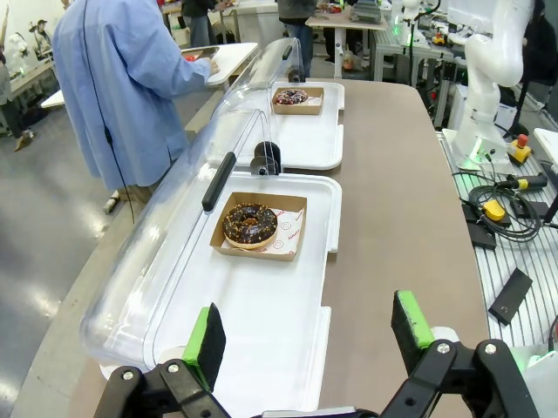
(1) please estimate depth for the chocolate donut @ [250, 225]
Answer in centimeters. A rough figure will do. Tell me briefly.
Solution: From where the picture was taken, the chocolate donut @ [250, 225] is about 54 cm away.
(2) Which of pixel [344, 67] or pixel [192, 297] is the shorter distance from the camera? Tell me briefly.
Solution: Of pixel [344, 67] and pixel [192, 297], the one in front from the camera's view is pixel [192, 297].
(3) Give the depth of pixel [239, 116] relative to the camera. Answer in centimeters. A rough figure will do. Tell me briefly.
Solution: The depth of pixel [239, 116] is 50 cm.
